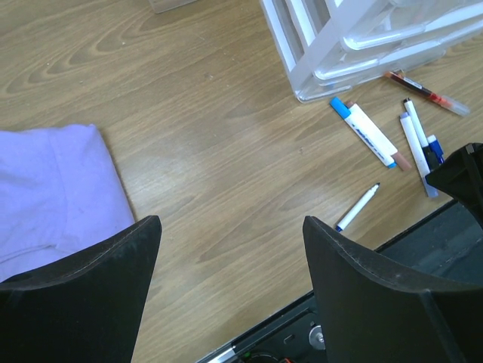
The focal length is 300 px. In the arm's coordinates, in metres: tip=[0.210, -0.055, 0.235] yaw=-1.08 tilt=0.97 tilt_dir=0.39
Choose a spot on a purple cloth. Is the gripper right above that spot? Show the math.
Purple cloth: pixel (64, 202)
Spot straight below the gripper: (214, 216)
Gap right in the picture ≈ -0.159 m
Gap up in the picture ≈ 0.016 m
Picture right, in the arm's axes = (cos(yaw), sin(yaw)) = (cos(-1.08), sin(-1.08)) = (0.471, -0.882)
Picture up, in the arm's axes = (-sin(yaw), cos(yaw)) = (0.882, 0.471)
Move = gap right · picture right + gap up · picture up = -0.159 · (0.471, -0.882) + 0.016 · (0.882, 0.471) = (-0.061, 0.148) m
Goal = tip + move = (0.210, -0.055) + (-0.061, 0.148) = (0.149, 0.093) m
Length of the move = √((-0.061)² + 0.148²) = 0.160 m
Lined up (within 0.02 m)? 0.160 ≥ 0.02, so no
